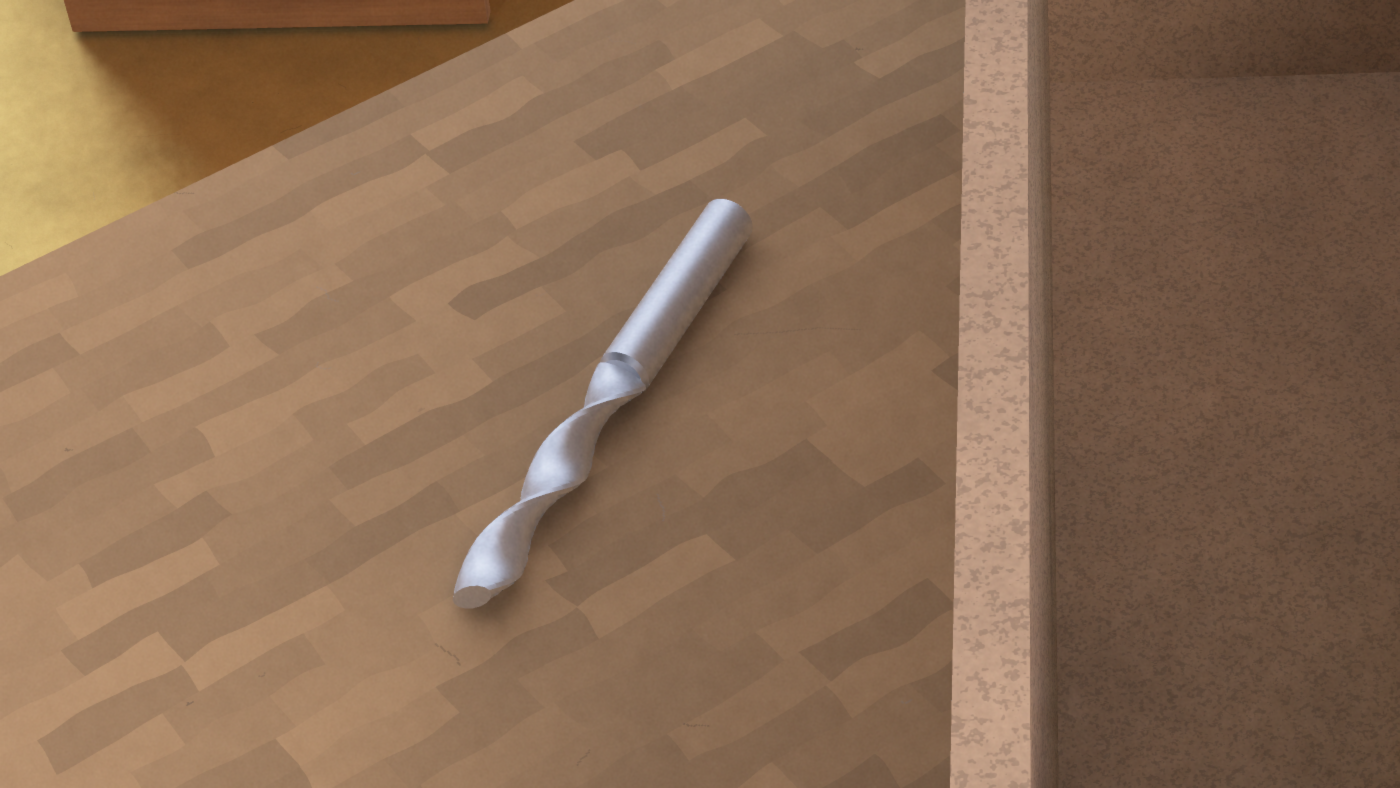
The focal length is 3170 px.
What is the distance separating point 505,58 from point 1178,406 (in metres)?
0.190

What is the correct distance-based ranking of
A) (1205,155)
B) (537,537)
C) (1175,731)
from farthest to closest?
(1205,155) > (537,537) > (1175,731)

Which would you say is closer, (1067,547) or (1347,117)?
(1067,547)

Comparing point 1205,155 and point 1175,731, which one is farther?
point 1205,155

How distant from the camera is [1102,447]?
23.72 inches

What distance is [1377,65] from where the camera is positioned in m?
0.676

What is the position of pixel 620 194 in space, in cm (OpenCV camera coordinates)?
(-1.7, -4.3, 67.7)

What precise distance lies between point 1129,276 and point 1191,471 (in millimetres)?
57

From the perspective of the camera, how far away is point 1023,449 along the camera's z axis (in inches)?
11.60

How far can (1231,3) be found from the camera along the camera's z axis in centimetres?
66.8

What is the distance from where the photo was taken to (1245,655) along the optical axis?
561 millimetres

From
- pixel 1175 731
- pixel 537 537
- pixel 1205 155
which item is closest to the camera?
pixel 1175 731

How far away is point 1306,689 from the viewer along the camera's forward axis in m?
0.554

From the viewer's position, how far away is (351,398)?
2.092ft

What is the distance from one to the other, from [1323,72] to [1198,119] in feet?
0.100

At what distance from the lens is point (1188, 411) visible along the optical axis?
608 millimetres

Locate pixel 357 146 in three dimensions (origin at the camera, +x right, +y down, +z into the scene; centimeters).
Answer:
(-7.5, -5.5, 69.8)

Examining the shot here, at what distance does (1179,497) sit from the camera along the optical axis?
591 millimetres

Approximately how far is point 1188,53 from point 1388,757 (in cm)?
19.3

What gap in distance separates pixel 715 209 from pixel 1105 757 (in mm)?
161

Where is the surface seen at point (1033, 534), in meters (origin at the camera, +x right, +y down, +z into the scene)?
(0.033, 0.014, 0.312)

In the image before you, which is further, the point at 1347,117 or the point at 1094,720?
the point at 1347,117

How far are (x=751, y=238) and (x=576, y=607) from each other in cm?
10.8
